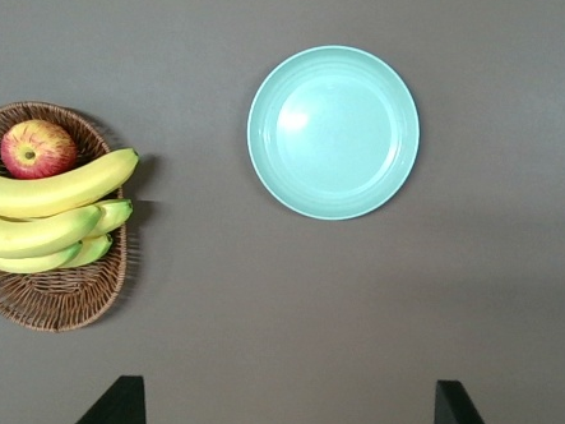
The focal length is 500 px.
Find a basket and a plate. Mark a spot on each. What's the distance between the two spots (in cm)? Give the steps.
Basket: pixel (50, 293), depth ≈ 62.6 cm
Plate: pixel (332, 132), depth ≈ 58.6 cm
Difference in the image plane ≈ 40.9 cm
Depth difference = 62.6 - 58.6 = 4.0 cm
Total distance = √(difference in the image plane² + depth difference²) = √(40.9² + 4.0²) = 41.1 cm
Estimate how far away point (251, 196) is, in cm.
60.6
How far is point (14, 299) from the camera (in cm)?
61.6
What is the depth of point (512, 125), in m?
0.583
